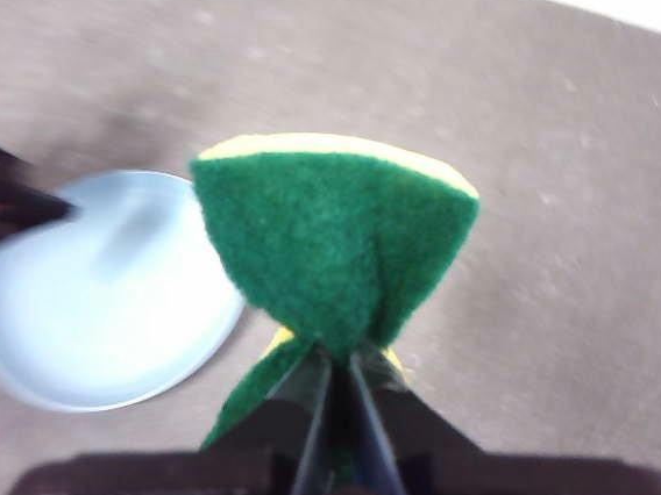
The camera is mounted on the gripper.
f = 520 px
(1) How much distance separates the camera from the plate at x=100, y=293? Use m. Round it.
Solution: The depth is 0.41 metres.
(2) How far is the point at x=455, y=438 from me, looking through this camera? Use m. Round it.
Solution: Approximately 0.08 metres.
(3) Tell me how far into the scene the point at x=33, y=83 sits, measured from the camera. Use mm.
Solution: Around 519 millimetres.
